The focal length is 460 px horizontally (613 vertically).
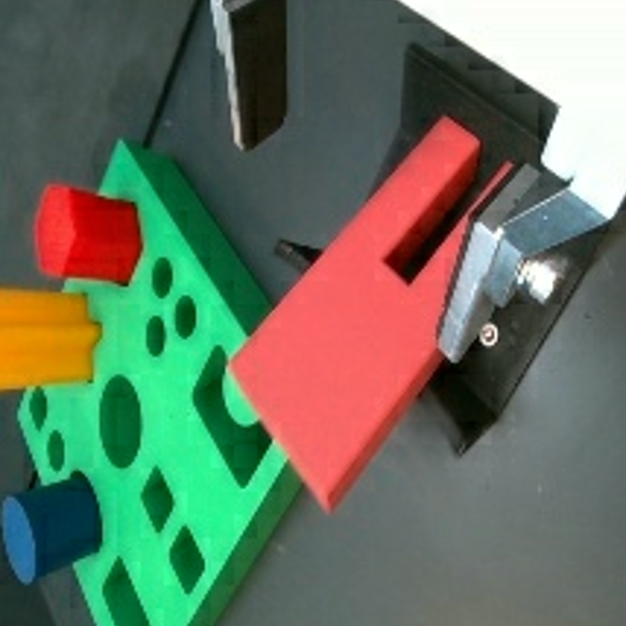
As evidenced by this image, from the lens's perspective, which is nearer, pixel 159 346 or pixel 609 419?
pixel 609 419

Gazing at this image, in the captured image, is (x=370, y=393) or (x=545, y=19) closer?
(x=545, y=19)

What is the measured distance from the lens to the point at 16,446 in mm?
480

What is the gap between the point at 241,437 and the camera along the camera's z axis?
0.315 metres

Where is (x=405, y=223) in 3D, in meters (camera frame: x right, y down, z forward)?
(0.044, -0.032, 0.219)

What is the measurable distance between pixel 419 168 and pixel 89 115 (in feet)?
0.975

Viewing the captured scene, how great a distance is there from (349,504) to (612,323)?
171 mm

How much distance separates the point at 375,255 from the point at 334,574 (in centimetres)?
17.5

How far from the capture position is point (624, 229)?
0.221 metres

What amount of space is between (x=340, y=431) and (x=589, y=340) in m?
0.138

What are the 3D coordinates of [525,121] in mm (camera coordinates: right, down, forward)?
(100, -68, 213)

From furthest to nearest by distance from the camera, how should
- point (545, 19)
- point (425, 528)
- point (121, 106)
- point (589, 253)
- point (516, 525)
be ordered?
1. point (121, 106)
2. point (425, 528)
3. point (516, 525)
4. point (589, 253)
5. point (545, 19)

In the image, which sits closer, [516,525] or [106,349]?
[516,525]

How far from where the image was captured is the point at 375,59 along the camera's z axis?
11.54 inches

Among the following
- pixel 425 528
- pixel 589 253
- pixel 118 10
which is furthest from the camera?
pixel 118 10

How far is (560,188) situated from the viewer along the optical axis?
0.099 metres

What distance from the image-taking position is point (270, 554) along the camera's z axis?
0.331 meters

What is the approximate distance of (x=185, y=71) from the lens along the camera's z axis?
0.386m

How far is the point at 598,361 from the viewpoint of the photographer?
0.742 ft

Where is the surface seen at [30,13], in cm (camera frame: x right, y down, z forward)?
(-22.0, -17.5, 35.5)

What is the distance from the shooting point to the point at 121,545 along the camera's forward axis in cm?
34.3

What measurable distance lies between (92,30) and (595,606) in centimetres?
44.6
